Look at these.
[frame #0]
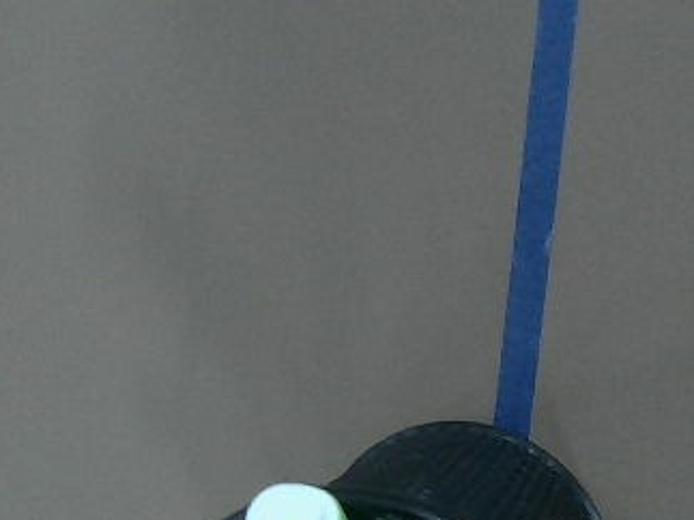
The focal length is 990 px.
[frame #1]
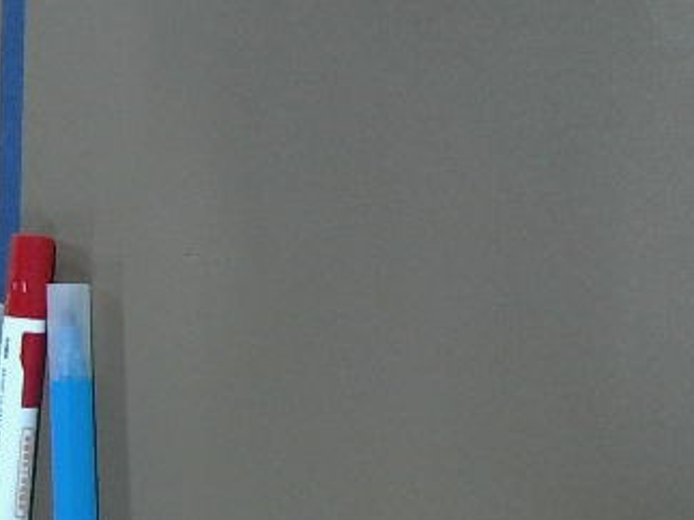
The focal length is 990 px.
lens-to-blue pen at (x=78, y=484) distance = 367 mm
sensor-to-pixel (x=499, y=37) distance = 345 mm
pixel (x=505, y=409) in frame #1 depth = 335 mm
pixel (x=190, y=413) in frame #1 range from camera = 367 mm
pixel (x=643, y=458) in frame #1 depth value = 321 mm
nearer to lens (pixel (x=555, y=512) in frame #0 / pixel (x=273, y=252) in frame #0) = pixel (x=555, y=512) in frame #0
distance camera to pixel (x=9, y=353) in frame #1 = 373 mm
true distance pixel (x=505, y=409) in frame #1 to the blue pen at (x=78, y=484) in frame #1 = 159 mm
